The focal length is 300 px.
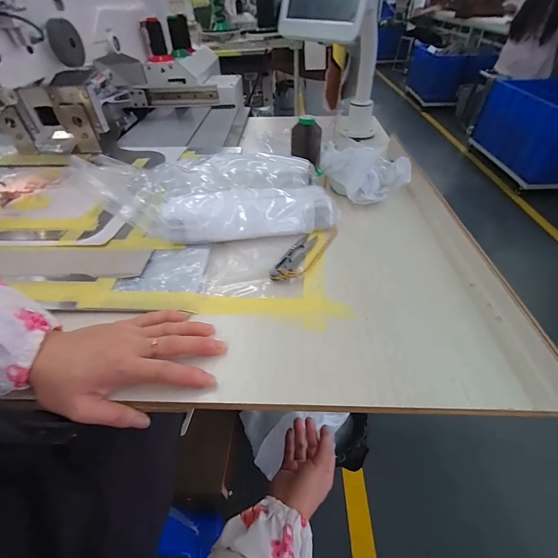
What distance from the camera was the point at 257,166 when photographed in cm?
47.1

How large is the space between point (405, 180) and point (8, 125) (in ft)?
2.453

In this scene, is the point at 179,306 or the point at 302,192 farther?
the point at 302,192

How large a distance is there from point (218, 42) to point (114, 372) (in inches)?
76.07

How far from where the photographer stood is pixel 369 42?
655 mm

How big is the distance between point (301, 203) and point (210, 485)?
0.841 metres

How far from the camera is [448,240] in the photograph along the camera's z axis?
392mm

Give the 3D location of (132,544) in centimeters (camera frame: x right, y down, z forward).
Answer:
(-15.6, 28.3, 32.1)

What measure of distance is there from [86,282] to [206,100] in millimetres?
613

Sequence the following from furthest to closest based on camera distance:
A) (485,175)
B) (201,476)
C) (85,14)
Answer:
(485,175)
(201,476)
(85,14)

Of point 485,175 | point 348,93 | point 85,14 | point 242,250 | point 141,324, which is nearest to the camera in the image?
point 141,324

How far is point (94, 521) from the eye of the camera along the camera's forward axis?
0.319 meters

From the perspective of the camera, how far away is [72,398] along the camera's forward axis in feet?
0.761

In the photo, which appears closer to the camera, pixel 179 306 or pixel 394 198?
pixel 179 306

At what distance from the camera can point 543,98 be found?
202.8 centimetres

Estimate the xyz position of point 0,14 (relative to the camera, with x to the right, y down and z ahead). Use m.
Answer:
(-0.385, -0.367, 0.418)

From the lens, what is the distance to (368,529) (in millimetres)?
818

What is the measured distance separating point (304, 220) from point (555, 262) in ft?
6.186

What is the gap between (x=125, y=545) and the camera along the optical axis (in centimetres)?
31.7

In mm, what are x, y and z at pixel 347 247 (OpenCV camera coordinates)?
(97, -45, 432)

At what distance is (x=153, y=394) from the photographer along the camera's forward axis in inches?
9.87

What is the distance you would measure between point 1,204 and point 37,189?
0.055 meters
